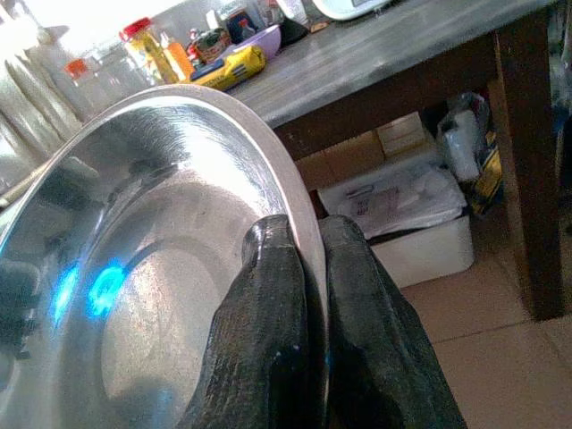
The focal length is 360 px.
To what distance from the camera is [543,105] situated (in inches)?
20.31

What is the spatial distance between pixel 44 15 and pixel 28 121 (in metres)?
0.364

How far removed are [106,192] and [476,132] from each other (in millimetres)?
987

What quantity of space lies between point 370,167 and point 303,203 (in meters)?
1.032

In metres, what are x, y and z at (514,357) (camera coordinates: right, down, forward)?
(0.499, 0.319, 0.787)

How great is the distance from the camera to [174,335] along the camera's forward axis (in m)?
0.134

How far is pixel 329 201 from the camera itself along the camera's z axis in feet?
3.644

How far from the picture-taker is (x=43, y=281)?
6.42 inches

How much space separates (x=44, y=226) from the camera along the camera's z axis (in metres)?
0.161

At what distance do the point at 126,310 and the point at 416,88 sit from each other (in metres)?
0.480

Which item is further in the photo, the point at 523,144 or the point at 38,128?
the point at 38,128

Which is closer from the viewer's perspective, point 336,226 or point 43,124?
point 336,226

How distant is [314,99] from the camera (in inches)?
19.88

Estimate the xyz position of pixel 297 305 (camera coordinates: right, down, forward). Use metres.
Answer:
(0.002, 0.016, 0.063)

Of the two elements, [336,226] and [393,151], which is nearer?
[336,226]

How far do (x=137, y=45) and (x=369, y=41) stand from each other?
74.0 cm

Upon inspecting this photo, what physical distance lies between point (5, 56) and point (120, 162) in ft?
4.304

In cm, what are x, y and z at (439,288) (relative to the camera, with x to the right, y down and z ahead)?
(41.8, 21.1, 98.7)

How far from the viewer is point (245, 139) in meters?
0.106

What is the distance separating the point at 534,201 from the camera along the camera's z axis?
619 mm

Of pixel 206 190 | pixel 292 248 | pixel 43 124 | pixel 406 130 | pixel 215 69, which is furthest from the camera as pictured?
pixel 43 124

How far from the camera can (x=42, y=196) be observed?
15.8cm

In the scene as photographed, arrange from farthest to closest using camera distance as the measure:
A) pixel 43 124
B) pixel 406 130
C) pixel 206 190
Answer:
pixel 43 124 → pixel 406 130 → pixel 206 190
